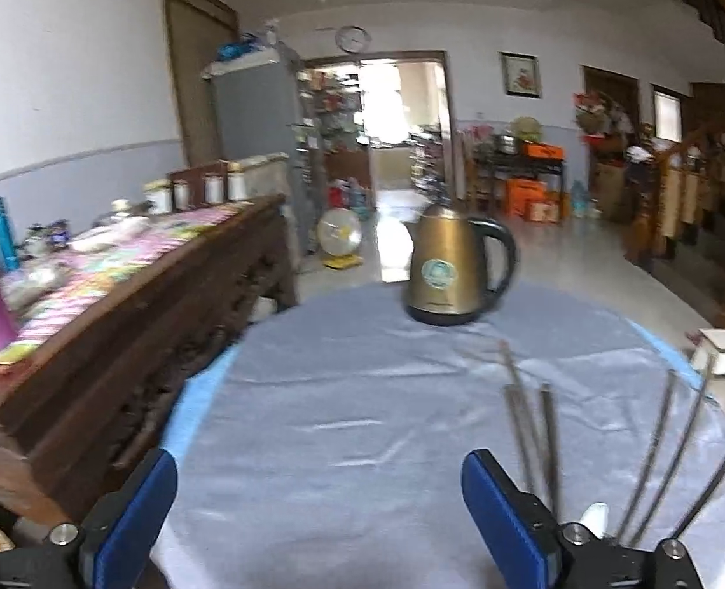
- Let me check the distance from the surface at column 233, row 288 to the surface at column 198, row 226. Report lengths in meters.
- Approx. 0.15 metres.
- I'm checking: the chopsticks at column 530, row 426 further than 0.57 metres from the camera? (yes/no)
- No.
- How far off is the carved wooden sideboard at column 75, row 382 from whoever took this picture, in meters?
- Approx. 0.31 metres.
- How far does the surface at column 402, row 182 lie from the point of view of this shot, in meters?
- Approx. 4.94 metres.
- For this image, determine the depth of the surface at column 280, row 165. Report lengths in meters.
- Approx. 2.50 metres.
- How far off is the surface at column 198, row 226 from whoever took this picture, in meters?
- Approx. 0.74 metres.
